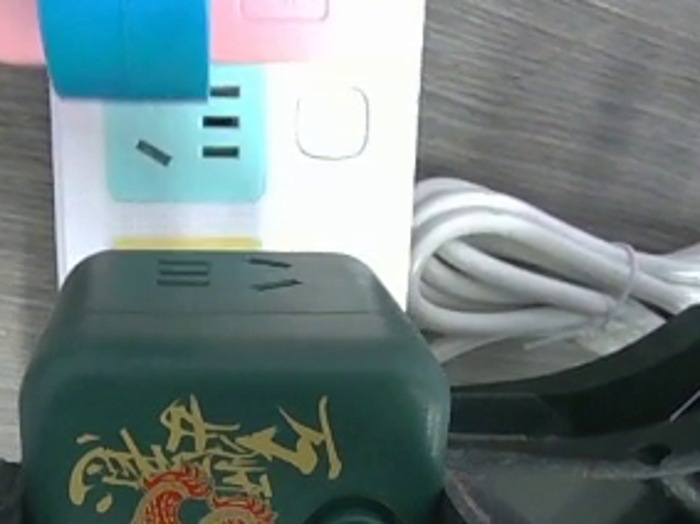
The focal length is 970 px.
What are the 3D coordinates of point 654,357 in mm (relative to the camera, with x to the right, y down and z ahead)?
(80, 26, 265)

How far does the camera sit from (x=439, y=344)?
0.965 ft

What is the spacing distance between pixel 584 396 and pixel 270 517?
0.508 feet

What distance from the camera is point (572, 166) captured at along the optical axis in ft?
1.06

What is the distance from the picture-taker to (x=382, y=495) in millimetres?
127

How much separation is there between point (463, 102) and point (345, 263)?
0.497 feet

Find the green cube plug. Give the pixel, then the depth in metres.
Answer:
(233,478), 0.123 metres

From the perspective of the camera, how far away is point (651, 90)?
329 millimetres

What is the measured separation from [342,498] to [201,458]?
19mm

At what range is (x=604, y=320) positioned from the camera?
1.011 feet

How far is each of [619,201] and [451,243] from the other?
86mm

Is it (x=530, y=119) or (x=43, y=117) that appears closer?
(x=43, y=117)

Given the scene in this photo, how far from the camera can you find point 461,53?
0.29 metres

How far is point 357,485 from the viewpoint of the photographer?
0.412 feet

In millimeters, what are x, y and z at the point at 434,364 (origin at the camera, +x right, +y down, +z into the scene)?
(11, 14, 129)

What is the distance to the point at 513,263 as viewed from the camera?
29.5cm

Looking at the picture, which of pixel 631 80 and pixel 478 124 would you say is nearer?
pixel 478 124

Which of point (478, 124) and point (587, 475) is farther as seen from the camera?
point (478, 124)
